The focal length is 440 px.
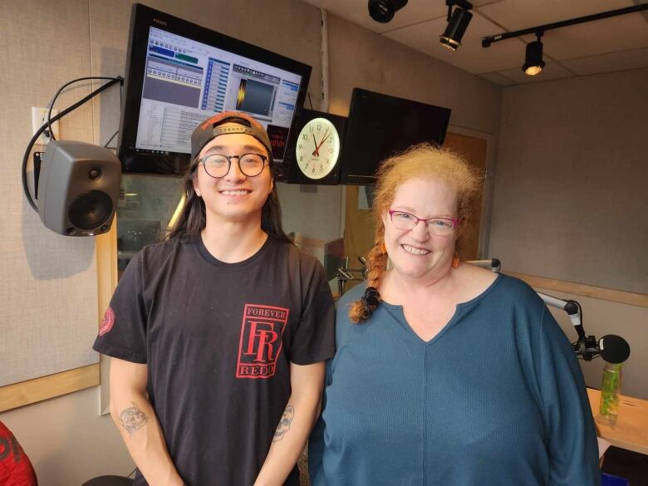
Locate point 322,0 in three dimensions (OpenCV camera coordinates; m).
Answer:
(-0.01, -1.36, 2.49)

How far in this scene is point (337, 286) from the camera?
306cm

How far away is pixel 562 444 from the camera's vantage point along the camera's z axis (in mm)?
1071

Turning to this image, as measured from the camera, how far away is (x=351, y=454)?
1.13 metres

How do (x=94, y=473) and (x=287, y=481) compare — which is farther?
(x=94, y=473)

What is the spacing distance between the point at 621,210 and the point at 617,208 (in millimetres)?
34

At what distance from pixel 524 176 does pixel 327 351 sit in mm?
3753

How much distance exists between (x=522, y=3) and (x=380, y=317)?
217cm

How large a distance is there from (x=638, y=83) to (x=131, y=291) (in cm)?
418

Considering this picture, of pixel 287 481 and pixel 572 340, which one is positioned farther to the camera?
pixel 572 340

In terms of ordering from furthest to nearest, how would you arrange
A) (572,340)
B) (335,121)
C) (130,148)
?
(572,340) > (335,121) > (130,148)

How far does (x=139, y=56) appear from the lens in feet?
5.32

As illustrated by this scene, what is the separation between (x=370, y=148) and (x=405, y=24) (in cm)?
82

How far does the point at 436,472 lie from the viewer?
1.04 m

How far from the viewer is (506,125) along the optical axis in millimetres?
4379

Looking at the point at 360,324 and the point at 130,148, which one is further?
the point at 130,148

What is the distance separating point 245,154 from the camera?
1.17m

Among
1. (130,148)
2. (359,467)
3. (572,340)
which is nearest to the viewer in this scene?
(359,467)

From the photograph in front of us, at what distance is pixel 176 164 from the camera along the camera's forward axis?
189 centimetres

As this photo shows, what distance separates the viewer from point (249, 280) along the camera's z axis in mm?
1186

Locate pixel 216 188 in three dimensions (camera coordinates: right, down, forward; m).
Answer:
(-0.28, -0.14, 1.16)

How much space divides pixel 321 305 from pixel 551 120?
12.4 ft

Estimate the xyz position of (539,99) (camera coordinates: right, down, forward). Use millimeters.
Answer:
(2023, -1349, 4156)
